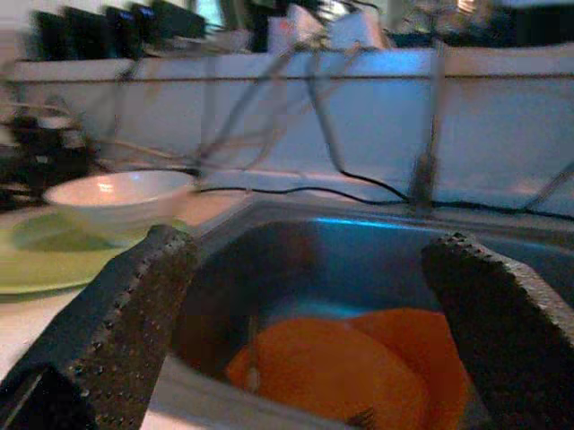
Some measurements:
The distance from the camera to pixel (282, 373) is 42 cm.
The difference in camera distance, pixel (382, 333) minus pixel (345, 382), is 7 cm.
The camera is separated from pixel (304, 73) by 55 cm.
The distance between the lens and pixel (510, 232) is 47 cm.
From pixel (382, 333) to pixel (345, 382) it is 9 cm.
